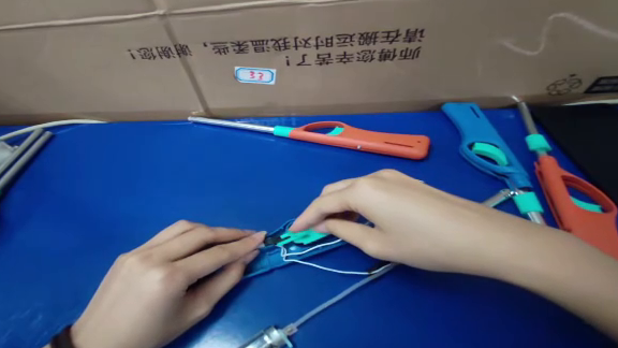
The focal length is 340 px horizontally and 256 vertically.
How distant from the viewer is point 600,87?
386 mm

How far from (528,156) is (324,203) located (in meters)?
0.222

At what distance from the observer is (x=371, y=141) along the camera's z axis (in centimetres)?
34.9

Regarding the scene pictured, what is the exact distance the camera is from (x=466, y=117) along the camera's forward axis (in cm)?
37.7

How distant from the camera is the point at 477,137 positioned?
35.1cm

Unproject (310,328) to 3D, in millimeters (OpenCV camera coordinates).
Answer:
(-1, 127, 243)

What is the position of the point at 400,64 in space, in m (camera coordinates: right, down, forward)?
(0.090, -0.145, 0.338)

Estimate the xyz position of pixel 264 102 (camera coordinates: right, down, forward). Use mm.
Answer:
(-53, -113, 388)

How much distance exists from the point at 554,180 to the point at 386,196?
18.4 cm

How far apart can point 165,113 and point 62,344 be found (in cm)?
30.8

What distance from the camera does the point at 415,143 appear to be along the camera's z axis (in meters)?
0.343

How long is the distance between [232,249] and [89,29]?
0.302 metres

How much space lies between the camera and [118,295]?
20.5 cm

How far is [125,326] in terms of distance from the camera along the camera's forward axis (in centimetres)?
20.2

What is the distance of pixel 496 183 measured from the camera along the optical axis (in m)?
0.334

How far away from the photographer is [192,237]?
23.8cm

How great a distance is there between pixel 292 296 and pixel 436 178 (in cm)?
18.7
